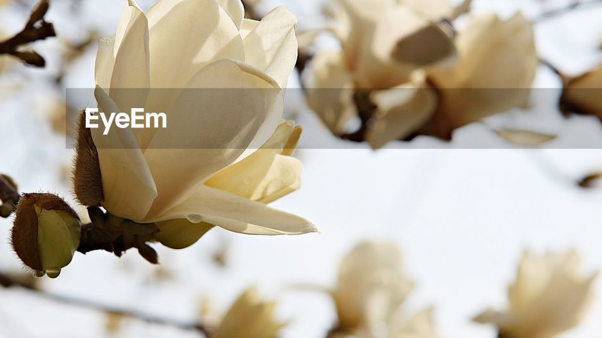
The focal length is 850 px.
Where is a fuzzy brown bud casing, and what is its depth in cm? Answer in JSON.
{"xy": [86, 167], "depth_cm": 27.8}
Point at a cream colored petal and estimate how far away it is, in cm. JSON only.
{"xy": [238, 213], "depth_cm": 26.0}
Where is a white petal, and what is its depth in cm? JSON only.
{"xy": [212, 127], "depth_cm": 25.0}
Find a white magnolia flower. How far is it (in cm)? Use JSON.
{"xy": [200, 117], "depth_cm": 24.9}
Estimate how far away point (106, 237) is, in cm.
29.4
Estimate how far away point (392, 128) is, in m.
0.417
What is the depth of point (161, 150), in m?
0.259
